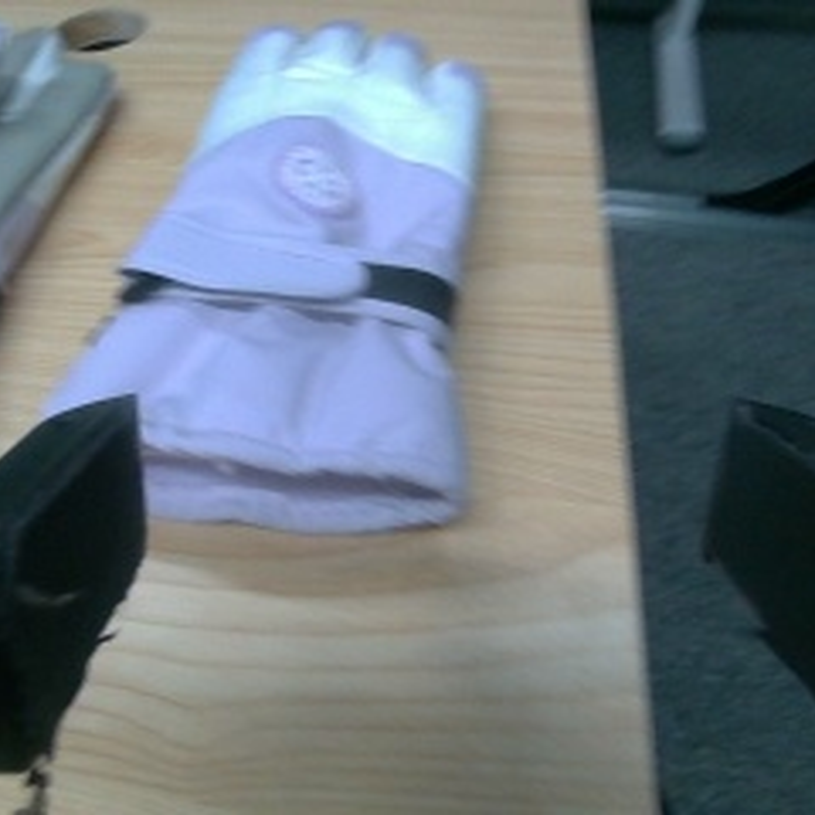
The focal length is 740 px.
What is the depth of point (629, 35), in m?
1.53
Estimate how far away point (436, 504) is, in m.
0.18
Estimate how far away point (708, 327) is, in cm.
103.4
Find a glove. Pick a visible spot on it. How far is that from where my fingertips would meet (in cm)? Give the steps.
Where the fingertips would meet: pixel (410, 450), depth ≈ 11.2 cm
Glove: pixel (276, 337), depth ≈ 19.7 cm
Ahead = object depth − fingertip depth = 19.7 − 11.2 = 8.5 cm
Right of the fingertips ≈ -2.9 cm
Down from the fingertips ≈ -2.5 cm
Total distance = √(ahead² + right² + down²) = √(8.5² + (-2.9)² + (-2.5)²) = 9.3 cm
